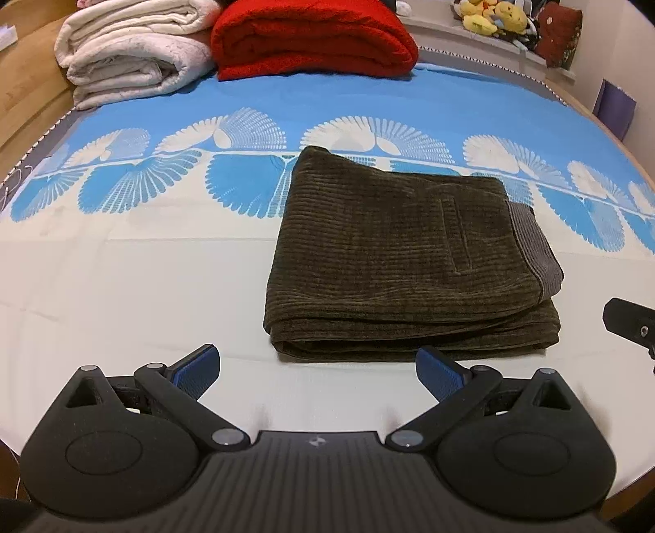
How far does the camera sit from pixel (474, 122)? Answer: 58.8 cm.
Judging by depth only, is pixel (410, 415) nearer to the viewer than pixel (194, 225)? (yes/no) Answer: Yes.
From the camera, how far is pixel (77, 230)? Answer: 38.5 cm.
